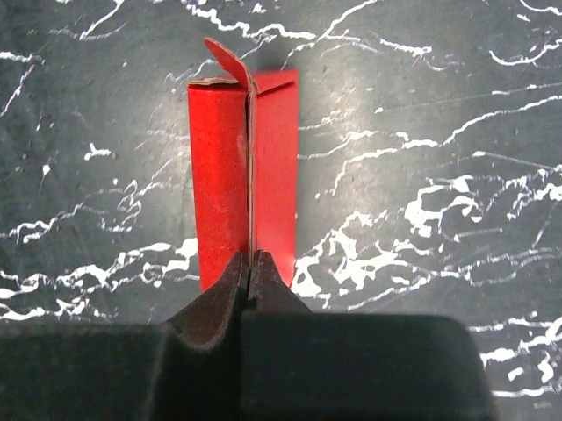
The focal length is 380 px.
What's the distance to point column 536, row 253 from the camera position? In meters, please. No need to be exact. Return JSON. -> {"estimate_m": 0.24}
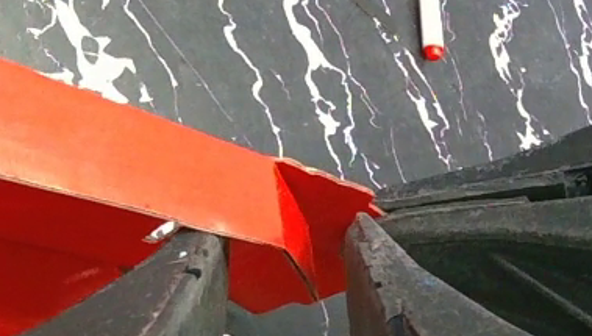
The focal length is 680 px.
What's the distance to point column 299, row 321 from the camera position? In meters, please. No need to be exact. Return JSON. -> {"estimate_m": 0.24}
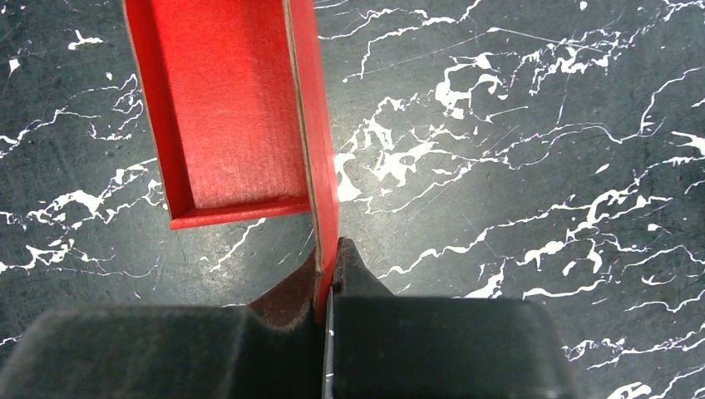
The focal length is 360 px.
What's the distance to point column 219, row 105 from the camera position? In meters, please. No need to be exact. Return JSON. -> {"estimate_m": 0.19}
